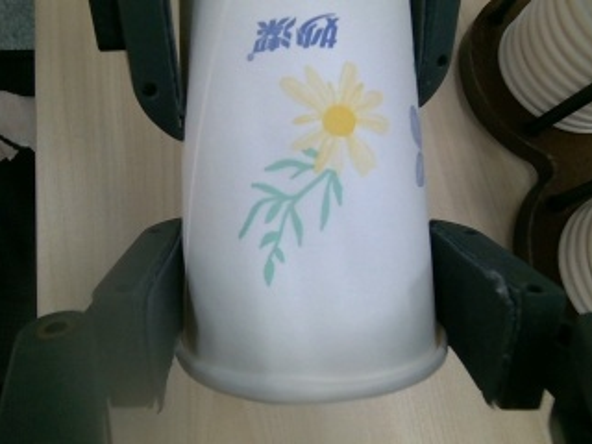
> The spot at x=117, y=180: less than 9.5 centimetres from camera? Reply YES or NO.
NO
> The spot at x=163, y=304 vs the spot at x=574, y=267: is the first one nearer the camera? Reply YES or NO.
YES
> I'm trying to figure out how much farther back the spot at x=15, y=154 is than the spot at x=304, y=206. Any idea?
Just about 17.8 centimetres.
